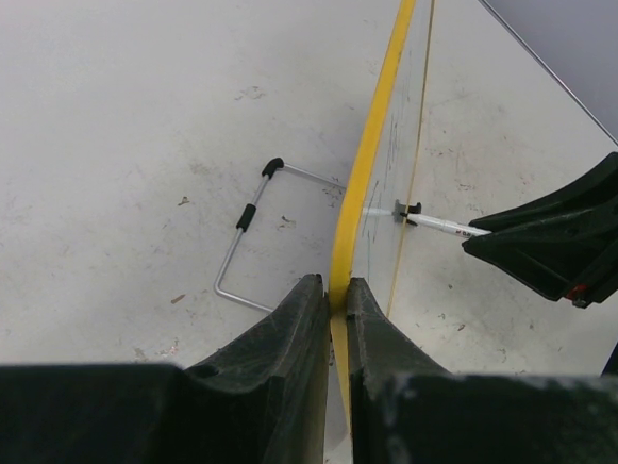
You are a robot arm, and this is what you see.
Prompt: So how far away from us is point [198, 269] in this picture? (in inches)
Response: Roughly 15.9 in.

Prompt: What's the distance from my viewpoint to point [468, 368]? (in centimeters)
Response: I'd say 44.3 cm.

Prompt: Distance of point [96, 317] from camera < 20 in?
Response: Yes.

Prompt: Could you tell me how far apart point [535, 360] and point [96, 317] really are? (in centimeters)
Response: Just about 42.5 cm.

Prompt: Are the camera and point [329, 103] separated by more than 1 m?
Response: No.

